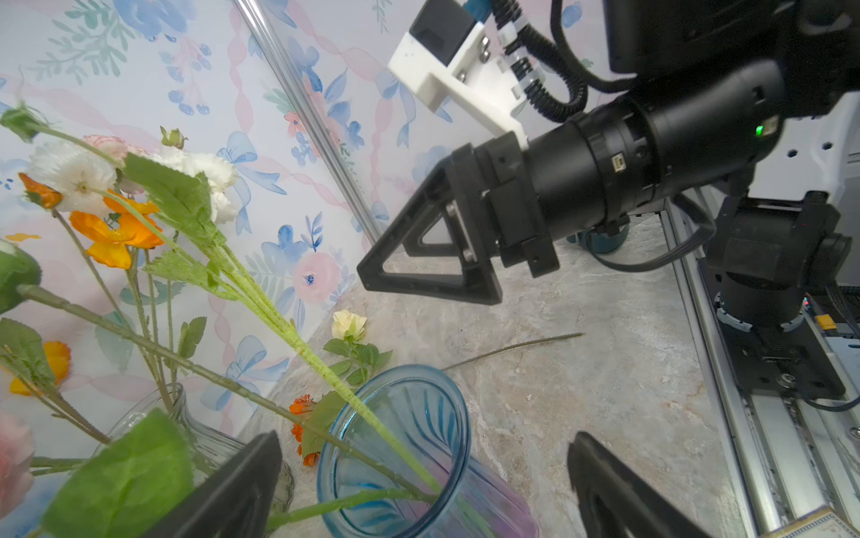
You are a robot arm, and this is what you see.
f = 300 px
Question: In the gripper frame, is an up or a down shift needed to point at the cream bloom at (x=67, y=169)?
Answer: up

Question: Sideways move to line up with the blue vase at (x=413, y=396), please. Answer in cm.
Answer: 0.8 cm to the left

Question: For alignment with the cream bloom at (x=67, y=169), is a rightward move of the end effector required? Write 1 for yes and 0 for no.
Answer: 0

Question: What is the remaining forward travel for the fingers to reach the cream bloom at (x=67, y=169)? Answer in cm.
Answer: 21.3 cm

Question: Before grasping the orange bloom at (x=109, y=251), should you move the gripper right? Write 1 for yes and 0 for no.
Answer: 0

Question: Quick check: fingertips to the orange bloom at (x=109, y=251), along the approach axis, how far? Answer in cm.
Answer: 19.7 cm

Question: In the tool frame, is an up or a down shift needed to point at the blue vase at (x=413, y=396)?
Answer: down

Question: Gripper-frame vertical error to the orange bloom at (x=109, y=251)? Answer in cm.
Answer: 2.0 cm down

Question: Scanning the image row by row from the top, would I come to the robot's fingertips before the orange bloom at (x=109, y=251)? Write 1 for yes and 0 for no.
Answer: 0

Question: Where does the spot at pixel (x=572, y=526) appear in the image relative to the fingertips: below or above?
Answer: below

